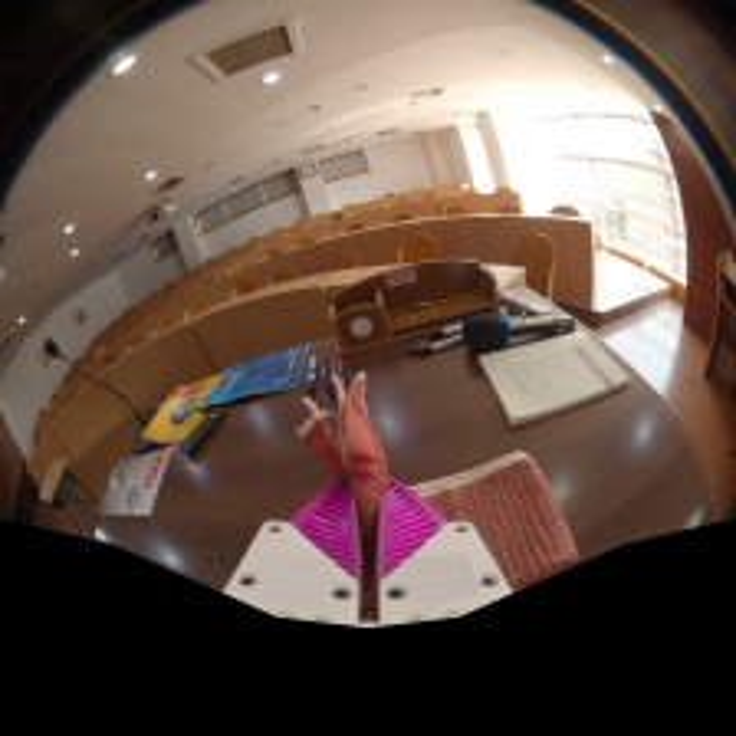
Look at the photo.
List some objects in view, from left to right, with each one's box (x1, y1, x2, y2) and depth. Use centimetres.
1. yellow book: [141, 375, 220, 444]; 65.9 cm
2. blue book: [207, 345, 309, 407]; 70.6 cm
3. wooden chair: [230, 279, 260, 299]; 313.0 cm
4. wooden desk organizer: [329, 260, 499, 355]; 63.6 cm
5. wooden chair: [332, 250, 358, 269]; 253.2 cm
6. wooden chair: [398, 233, 440, 263]; 235.1 cm
7. red checkered cloth: [414, 453, 578, 591]; 25.6 cm
8. black microphone: [463, 312, 575, 355]; 52.7 cm
9. white notebook: [480, 332, 628, 427]; 42.0 cm
10. wooden chair: [513, 233, 555, 299]; 163.8 cm

